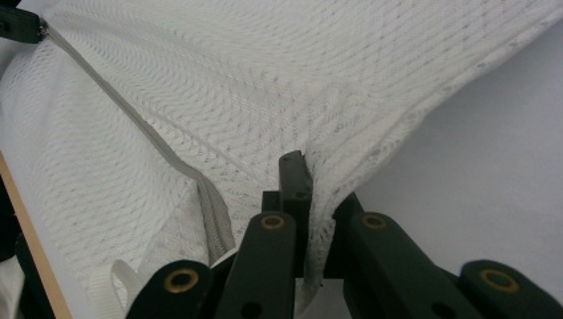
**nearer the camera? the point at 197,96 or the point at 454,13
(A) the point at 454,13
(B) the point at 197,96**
(A) the point at 454,13

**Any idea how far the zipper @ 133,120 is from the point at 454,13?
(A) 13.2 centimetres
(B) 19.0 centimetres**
(B) 19.0 centimetres

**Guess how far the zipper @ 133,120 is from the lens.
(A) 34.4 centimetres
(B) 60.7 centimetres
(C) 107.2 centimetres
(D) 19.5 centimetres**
(D) 19.5 centimetres

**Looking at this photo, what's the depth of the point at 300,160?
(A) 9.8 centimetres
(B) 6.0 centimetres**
(A) 9.8 centimetres

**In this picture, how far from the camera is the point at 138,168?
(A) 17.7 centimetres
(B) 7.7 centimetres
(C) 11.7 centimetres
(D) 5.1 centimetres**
(A) 17.7 centimetres

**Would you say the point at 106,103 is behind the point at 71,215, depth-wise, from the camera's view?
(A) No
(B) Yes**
(B) Yes

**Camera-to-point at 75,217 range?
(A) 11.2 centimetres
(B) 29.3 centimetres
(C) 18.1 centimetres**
(C) 18.1 centimetres

